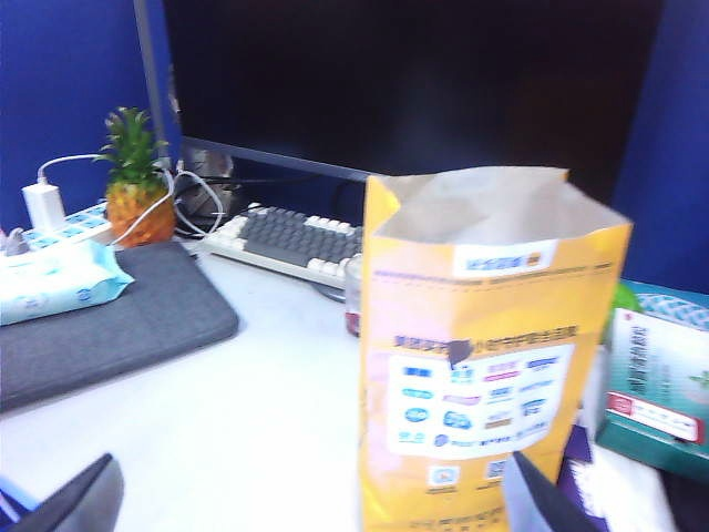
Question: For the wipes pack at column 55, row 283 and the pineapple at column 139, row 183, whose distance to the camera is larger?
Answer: the pineapple

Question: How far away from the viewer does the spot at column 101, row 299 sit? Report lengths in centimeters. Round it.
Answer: 66 cm

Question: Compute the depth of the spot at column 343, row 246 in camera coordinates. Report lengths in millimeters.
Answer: 775 mm

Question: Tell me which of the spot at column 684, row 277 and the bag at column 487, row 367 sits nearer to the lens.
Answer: the bag at column 487, row 367

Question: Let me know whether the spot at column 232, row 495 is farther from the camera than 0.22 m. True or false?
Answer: true

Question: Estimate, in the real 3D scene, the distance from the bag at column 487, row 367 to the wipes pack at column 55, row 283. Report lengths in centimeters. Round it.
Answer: 55 cm

